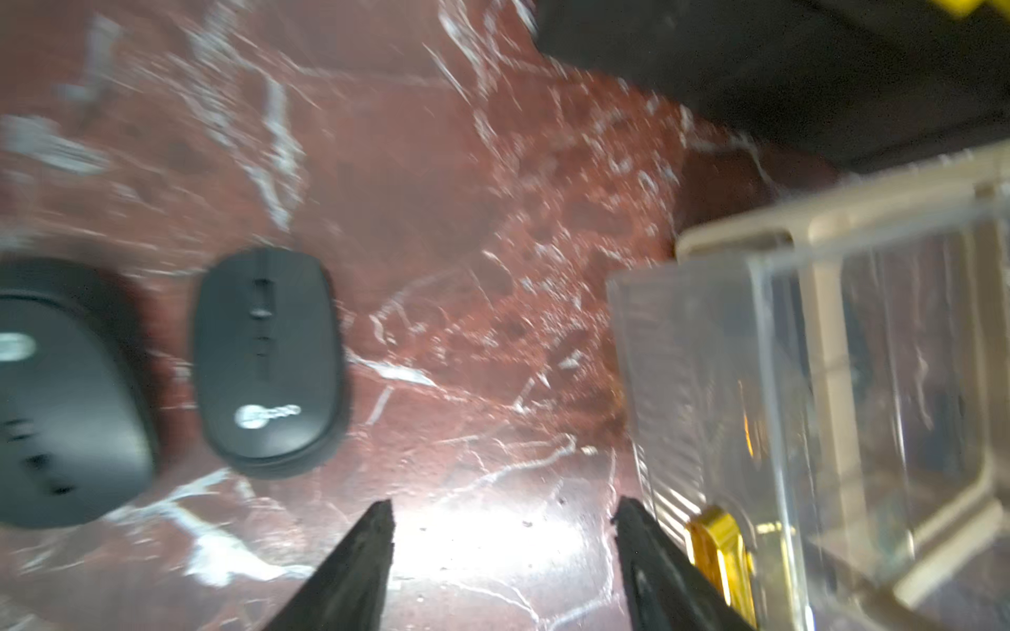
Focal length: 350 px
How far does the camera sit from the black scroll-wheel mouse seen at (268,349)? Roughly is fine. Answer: approx. 15 centimetres
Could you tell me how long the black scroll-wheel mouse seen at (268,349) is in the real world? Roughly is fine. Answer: approx. 10 centimetres
